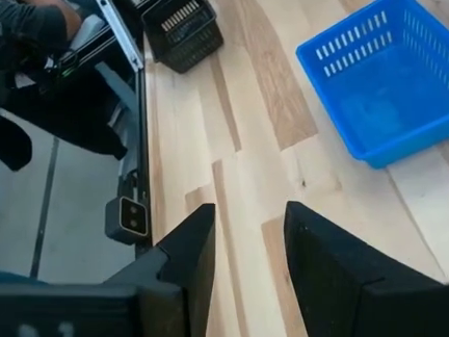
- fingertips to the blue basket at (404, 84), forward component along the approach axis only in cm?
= 24.5
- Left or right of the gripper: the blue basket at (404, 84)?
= right
